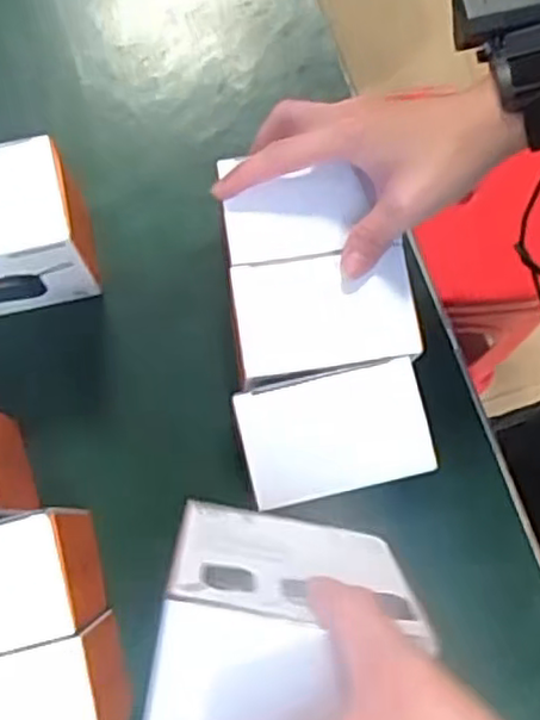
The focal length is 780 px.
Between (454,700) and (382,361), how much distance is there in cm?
20.7

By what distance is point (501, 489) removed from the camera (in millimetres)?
533

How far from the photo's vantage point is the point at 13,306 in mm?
519

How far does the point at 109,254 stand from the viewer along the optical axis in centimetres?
56.5

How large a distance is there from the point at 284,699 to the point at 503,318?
722 millimetres

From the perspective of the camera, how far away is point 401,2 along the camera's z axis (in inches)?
57.53

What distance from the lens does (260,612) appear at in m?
0.285

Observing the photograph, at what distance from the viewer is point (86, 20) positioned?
1.902ft

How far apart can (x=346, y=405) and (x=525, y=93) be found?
0.181m

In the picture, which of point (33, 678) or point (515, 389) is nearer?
point (33, 678)

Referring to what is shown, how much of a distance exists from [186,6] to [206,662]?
47.5 centimetres

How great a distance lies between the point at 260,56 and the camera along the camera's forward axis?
0.574 metres

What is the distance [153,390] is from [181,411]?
0.027 meters

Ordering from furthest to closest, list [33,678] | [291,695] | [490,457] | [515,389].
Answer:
[515,389]
[490,457]
[33,678]
[291,695]

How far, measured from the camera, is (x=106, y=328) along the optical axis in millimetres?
575

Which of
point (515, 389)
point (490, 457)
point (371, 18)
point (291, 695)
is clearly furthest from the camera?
point (371, 18)

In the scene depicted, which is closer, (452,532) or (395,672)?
(395,672)

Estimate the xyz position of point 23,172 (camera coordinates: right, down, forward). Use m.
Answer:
(-0.138, -0.106, 0.435)

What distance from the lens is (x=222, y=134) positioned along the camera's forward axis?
0.567 metres

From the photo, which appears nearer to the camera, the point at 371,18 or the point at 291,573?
the point at 291,573

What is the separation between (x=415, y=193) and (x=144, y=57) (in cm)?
27.3

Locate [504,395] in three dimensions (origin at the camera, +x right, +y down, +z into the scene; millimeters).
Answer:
(379, 56, 1271)

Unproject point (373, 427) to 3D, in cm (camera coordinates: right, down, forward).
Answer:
(5.6, 3.6, 42.2)
